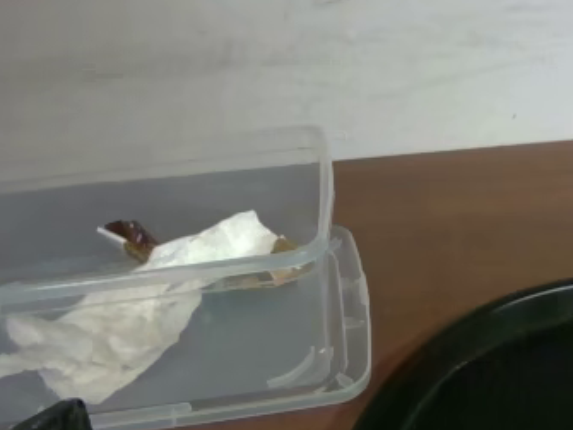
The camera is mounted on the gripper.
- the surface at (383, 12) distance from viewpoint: 21.8 inches
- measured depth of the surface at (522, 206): 18.8 inches
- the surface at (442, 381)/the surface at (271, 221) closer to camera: the surface at (442, 381)
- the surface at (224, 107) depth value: 24.6 inches
